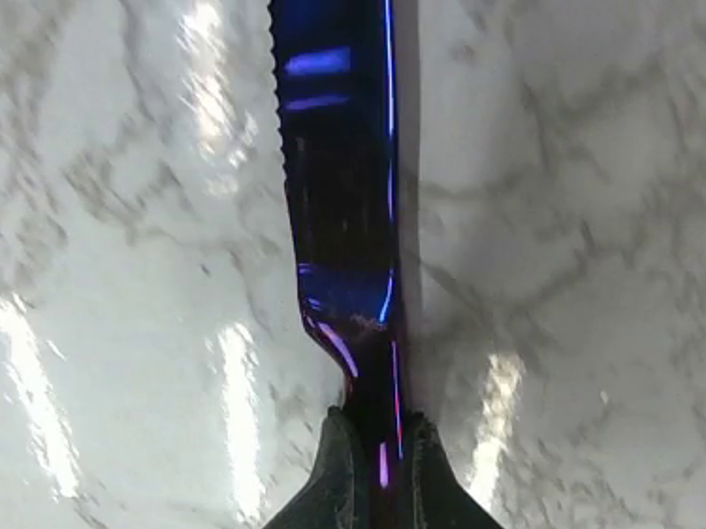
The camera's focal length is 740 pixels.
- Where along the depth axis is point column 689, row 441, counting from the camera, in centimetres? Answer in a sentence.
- Point column 689, row 441 lies at roughly 14.1 centimetres from the camera.
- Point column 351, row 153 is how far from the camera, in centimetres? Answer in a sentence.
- Point column 351, row 153 has a depth from the camera of 11.7 centimetres.
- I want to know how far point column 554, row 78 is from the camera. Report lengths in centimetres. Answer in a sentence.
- Seen from the camera, point column 554, row 78 lies at a depth of 10.9 centimetres.
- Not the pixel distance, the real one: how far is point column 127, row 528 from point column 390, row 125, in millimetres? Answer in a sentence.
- From point column 127, row 528 to point column 390, row 125 it is 130 millimetres.
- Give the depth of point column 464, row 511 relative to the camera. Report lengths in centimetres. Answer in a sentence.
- In this image, the depth of point column 464, row 511 is roughly 9.3 centimetres.
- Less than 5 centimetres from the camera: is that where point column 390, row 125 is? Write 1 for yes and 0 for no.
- 0
